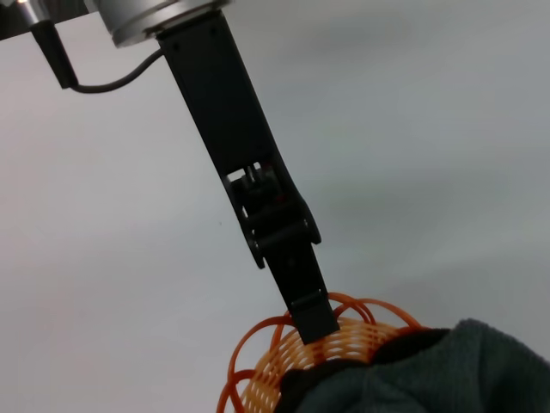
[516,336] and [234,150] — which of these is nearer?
[234,150]

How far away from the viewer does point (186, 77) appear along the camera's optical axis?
163 millimetres

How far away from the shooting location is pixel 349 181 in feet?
1.215

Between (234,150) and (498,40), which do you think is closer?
(234,150)

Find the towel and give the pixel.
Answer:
[429, 379]

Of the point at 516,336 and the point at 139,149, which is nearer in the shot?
the point at 516,336

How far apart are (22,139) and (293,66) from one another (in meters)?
0.216

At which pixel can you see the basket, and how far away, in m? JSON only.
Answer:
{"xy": [275, 357], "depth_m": 0.208}

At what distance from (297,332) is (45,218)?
0.816 feet

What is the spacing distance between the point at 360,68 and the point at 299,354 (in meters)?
0.260

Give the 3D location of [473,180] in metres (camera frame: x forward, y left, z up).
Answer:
(0.360, -0.143, 0.014)

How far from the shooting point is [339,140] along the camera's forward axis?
1.256 feet

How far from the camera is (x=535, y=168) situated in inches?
14.10

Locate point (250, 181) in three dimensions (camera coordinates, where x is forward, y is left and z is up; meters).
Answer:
(0.177, 0.003, 0.007)

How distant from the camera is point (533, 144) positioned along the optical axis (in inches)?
14.35

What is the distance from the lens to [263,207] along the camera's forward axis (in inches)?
6.90

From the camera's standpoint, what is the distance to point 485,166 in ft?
1.189

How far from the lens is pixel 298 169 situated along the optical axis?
37.7cm

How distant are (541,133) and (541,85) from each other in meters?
0.039
